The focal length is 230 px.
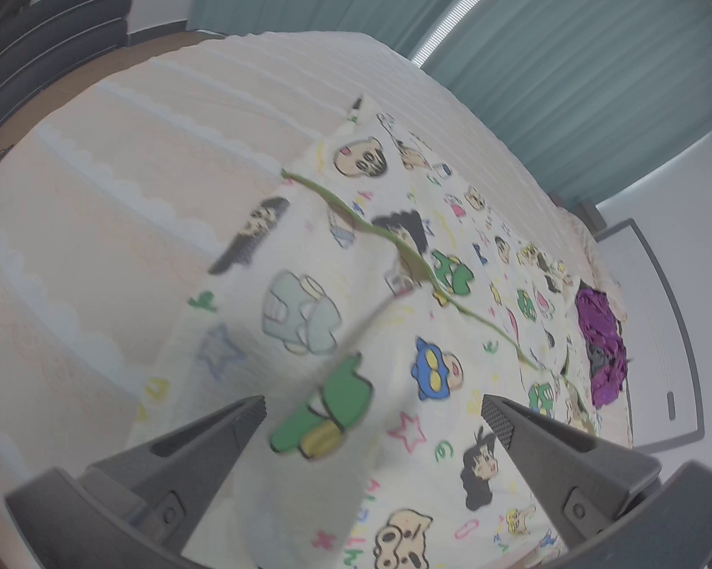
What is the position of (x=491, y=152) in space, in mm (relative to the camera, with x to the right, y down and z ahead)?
(428, -429, 604)

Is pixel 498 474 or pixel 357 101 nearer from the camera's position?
pixel 498 474

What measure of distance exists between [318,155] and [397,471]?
221mm

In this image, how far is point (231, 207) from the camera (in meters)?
0.129

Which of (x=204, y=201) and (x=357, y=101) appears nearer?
(x=204, y=201)

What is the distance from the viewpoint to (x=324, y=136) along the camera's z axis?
0.671 feet

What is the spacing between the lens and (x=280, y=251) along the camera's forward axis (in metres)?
0.129

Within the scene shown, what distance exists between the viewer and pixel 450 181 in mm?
288

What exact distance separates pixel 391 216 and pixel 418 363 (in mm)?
108

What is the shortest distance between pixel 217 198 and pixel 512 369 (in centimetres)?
26.9

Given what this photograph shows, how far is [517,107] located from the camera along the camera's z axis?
3.239ft

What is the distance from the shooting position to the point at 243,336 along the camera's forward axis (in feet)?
0.331

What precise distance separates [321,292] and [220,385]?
0.071 metres

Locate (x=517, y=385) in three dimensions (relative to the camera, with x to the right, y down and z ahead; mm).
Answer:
(148, 95, 172)

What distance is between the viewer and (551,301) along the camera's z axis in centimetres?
30.3

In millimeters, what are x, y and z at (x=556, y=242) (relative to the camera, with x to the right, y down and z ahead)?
(669, -146, 602)

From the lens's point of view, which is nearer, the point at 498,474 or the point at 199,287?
the point at 199,287

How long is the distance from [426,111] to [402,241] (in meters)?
0.466

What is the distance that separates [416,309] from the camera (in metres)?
0.153

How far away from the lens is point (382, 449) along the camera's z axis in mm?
105

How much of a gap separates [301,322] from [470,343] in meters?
0.131

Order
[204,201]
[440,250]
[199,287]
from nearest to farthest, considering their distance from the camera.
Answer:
1. [199,287]
2. [204,201]
3. [440,250]

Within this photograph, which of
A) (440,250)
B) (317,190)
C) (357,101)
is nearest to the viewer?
(317,190)
